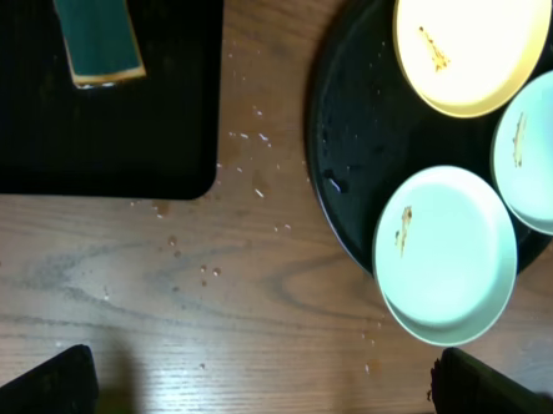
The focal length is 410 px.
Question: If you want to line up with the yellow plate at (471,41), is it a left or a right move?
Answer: Right.

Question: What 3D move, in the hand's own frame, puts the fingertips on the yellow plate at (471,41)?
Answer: 0.215 m right / 0.060 m up / 0.390 m forward.

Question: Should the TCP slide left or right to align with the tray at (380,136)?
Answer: Right.

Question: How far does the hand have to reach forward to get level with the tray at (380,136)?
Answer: 0.335 m.

